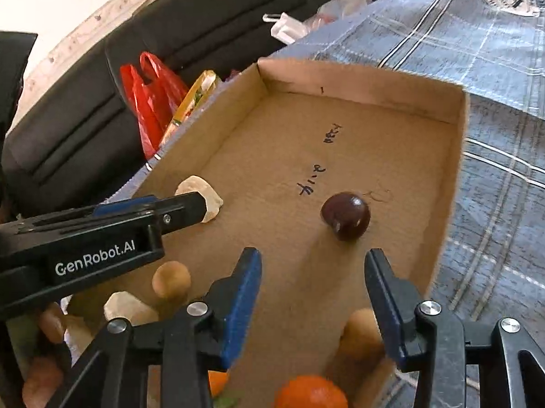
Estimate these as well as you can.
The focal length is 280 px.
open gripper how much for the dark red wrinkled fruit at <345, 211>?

1.0 in

